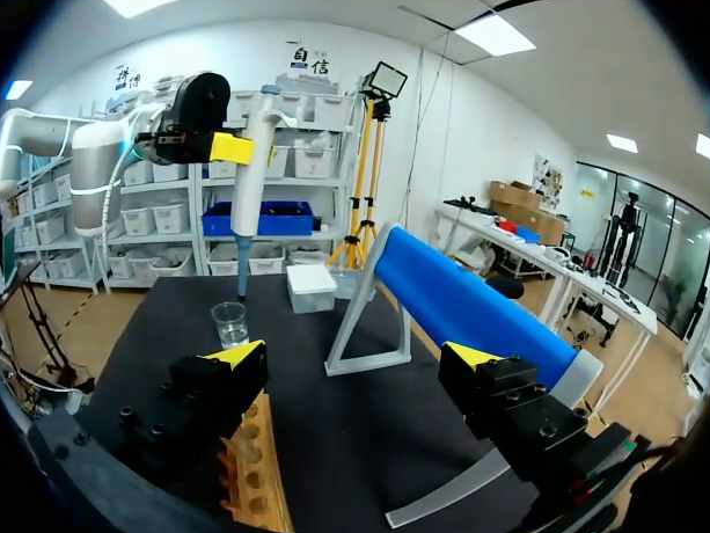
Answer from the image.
In this image, the depth of the white tip box at (313, 287) is roughly 2 feet.
Of the blue pipette stand at (467, 307) and the surface at (401, 247), the shallower in depth is the blue pipette stand at (467, 307).
Straight-line distance, the surface at (397, 134) to the white tip box at (313, 287): 7 feet.
